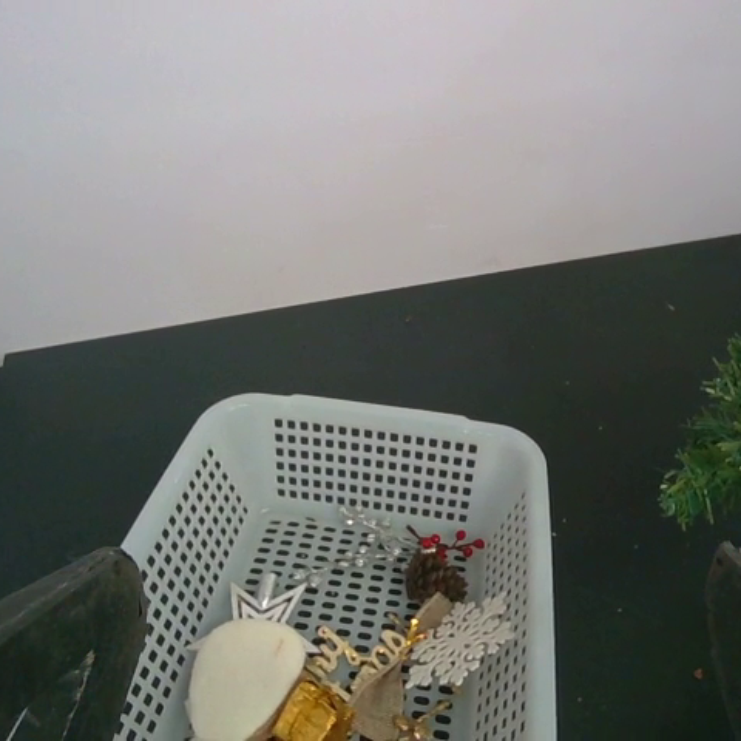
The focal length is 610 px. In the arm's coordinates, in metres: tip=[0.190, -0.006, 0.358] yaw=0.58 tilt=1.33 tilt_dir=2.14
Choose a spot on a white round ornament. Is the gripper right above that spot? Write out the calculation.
White round ornament: pixel (246, 680)
Going straight down, the gripper lands: below the image
Offset right in the image ~ -0.107 m
Offset up in the image ~ 0.117 m
Image right, in the arm's axes = (cos(yaw), sin(yaw)) = (cos(0.58), sin(0.58)) = (0.836, 0.548)
Image up, in the arm's axes = (-sin(yaw), cos(yaw)) = (-0.548, 0.836)
Move = offset right * image right + offset up * image up = -0.107 * (0.836, 0.548) + 0.117 * (-0.548, 0.836) = (-0.154, 0.039) m
Goal = tip + move = (0.190, -0.006) + (-0.154, 0.039) = (0.036, 0.033) m
Distance to move = sqrt((-0.154)**2 + 0.039**2) = 0.159 m
Lined up (within 0.02 m)? 0.159 >= 0.02, so no
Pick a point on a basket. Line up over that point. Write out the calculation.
Basket: pixel (377, 409)
Going straight down, the gripper lands: below the image
Offset right in the image ~ -0.035 m
Offset up in the image ~ 0.295 m
Image right, in the arm's axes = (cos(yaw), sin(yaw)) = (cos(0.58), sin(0.58)) = (0.836, 0.548)
Image up, in the arm's axes = (-sin(yaw), cos(yaw)) = (-0.548, 0.836)
Move = offset right * image right + offset up * image up = -0.035 * (0.836, 0.548) + 0.295 * (-0.548, 0.836) = (-0.191, 0.227) m
Goal = tip + move = (0.190, -0.006) + (-0.191, 0.227) = (-0.001, 0.221) m
Distance to move = sqrt((-0.191)**2 + 0.227**2) = 0.297 m
Lined up to begin with (within 0.02 m)? 0.297 >= 0.02, so no
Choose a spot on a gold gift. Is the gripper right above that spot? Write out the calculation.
Gold gift: pixel (311, 713)
Going straight down, the gripper lands: below the image
Offset right in the image ~ -0.061 m
Offset up in the image ~ 0.094 m
Image right, in the arm's axes = (cos(yaw), sin(yaw)) = (cos(0.58), sin(0.58)) = (0.836, 0.548)
Image up, in the arm's axes = (-sin(yaw), cos(yaw)) = (-0.548, 0.836)
Move = offset right * image right + offset up * image up = -0.061 * (0.836, 0.548) + 0.094 * (-0.548, 0.836) = (-0.103, 0.045) m
Goal = tip + move = (0.190, -0.006) + (-0.103, 0.045) = (0.087, 0.039) m
Distance to move = sqrt((-0.103)**2 + 0.045**2) = 0.112 m
Lined up (within 0.02 m)? 0.112 >= 0.02, so no
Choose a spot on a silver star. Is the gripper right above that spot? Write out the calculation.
Silver star: pixel (267, 612)
Going straight down, the gripper lands: below the image
Offset right in the image ~ -0.108 m
Offset up in the image ~ 0.174 m
Image right, in the arm's axes = (cos(yaw), sin(yaw)) = (cos(0.58), sin(0.58)) = (0.836, 0.548)
Image up, in the arm's axes = (-sin(yaw), cos(yaw)) = (-0.548, 0.836)
Move = offset right * image right + offset up * image up = -0.108 * (0.836, 0.548) + 0.174 * (-0.548, 0.836) = (-0.186, 0.086) m
Goal = tip + move = (0.190, -0.006) + (-0.186, 0.086) = (0.004, 0.080) m
Distance to move = sqrt((-0.186)**2 + 0.086**2) = 0.205 m
Lined up (within 0.02 m)? 0.205 >= 0.02, so no
